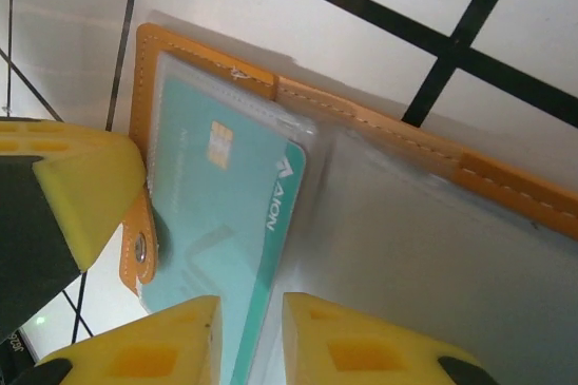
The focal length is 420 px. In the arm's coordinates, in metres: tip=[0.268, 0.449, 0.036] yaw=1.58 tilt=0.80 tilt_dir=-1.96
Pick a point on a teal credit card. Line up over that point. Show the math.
Teal credit card: pixel (223, 220)
Where the gripper would land: (282, 297)
Gap right in the image: about -0.020 m
Gap up in the image: about 0.015 m
Image right, in the arm's axes = (cos(yaw), sin(yaw)) = (cos(1.58), sin(1.58)) = (-0.009, 1.000)
Image up, in the arm's axes = (-sin(yaw), cos(yaw)) = (-1.000, -0.009)
Move = gap right * image right + gap up * image up = -0.020 * (-0.009, 1.000) + 0.015 * (-1.000, -0.009) = (-0.015, -0.020) m
Target = tip + move = (0.268, 0.449) + (-0.015, -0.020) = (0.253, 0.429) m
Length of the move = sqrt((-0.015)^2 + (-0.020)^2) = 0.025 m
Already lined up (within 0.02 m)? 0.025 >= 0.02, so no
